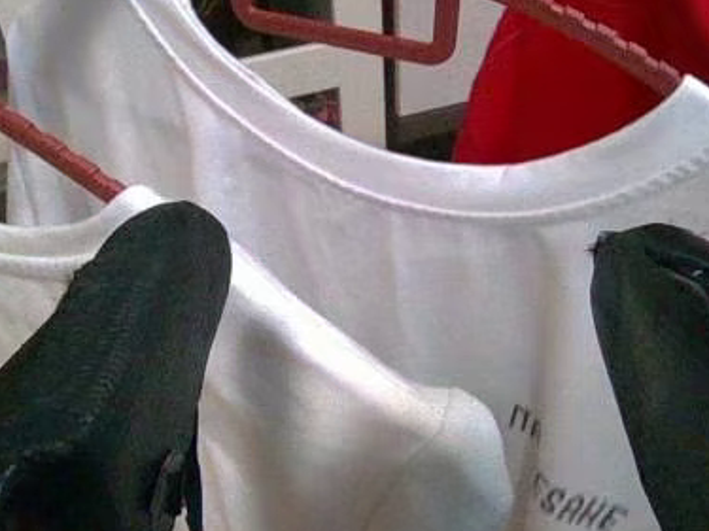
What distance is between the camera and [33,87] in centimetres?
30.9

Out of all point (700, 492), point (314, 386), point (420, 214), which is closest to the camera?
point (700, 492)

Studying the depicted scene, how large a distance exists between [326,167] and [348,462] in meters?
0.113

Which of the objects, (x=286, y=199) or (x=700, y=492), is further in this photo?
(x=286, y=199)

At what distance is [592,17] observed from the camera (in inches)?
10.33

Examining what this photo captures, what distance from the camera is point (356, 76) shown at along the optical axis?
92.5cm

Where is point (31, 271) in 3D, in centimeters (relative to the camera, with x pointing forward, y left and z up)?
(20.4, 8.6, -0.1)

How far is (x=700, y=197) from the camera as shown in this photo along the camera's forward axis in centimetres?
20.6

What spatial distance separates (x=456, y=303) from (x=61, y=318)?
0.656 feet

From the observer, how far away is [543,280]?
24.4cm

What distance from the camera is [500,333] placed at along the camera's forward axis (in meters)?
0.264

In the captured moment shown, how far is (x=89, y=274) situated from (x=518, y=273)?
185 millimetres

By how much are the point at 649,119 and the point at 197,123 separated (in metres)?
0.149

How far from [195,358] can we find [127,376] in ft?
0.070

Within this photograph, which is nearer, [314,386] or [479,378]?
[314,386]

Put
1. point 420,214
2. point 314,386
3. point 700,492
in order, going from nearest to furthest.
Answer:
point 700,492 < point 314,386 < point 420,214

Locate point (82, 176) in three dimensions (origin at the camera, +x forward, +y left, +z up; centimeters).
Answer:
(23.0, 8.3, 2.7)

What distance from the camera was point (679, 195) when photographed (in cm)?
20.8

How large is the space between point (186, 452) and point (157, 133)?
21.0cm

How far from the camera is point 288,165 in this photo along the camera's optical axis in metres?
0.264

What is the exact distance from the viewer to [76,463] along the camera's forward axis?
0.061m

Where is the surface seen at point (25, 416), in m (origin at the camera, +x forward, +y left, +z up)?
(0.063, 0.027, -0.012)

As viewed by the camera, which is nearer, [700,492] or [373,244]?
[700,492]
